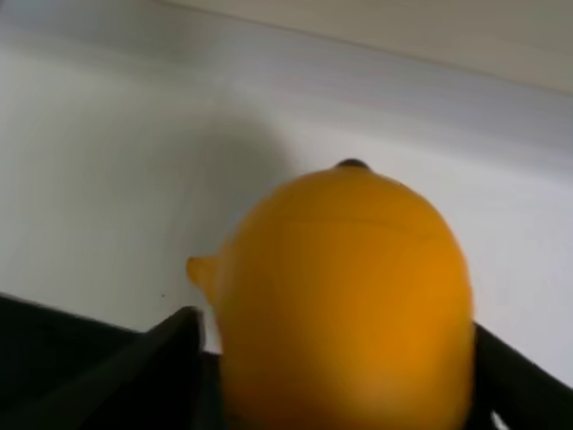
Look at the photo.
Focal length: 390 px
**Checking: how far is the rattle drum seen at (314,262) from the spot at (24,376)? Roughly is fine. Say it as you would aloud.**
not in view

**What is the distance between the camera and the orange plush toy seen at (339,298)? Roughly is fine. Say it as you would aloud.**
seven centimetres

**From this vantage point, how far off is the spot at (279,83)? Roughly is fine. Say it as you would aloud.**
twenty-three centimetres

